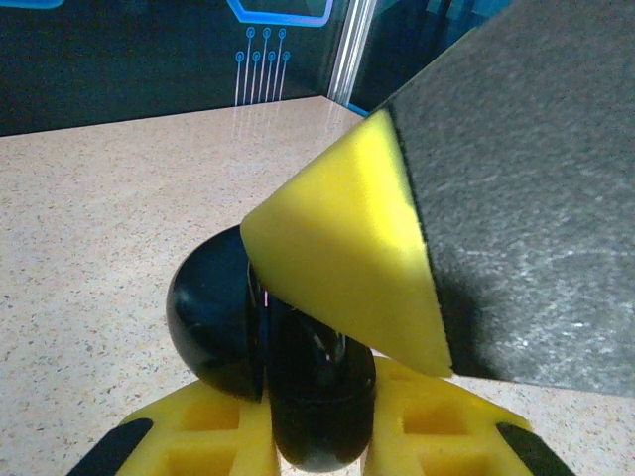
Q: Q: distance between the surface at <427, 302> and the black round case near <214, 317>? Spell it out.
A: three centimetres
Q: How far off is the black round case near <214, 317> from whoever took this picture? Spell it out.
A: six centimetres
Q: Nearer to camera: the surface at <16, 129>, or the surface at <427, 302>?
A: the surface at <427, 302>
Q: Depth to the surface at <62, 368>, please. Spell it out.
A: twenty-six centimetres
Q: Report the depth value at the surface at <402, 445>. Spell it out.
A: six centimetres
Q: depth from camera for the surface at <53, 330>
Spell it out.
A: twenty-eight centimetres
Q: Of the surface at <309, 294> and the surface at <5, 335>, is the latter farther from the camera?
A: yes
